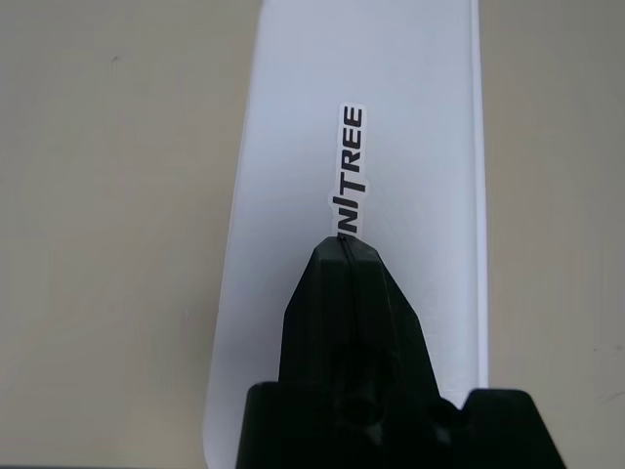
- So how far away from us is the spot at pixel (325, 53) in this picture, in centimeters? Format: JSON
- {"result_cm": 14.5}
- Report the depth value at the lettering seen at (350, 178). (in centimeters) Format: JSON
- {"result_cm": 13.2}
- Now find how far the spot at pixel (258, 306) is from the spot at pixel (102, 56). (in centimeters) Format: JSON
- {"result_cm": 14.6}
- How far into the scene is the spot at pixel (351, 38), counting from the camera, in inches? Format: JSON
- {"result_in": 5.8}
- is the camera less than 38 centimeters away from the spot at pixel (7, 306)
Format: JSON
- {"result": true}
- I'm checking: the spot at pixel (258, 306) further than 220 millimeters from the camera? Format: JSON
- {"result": false}
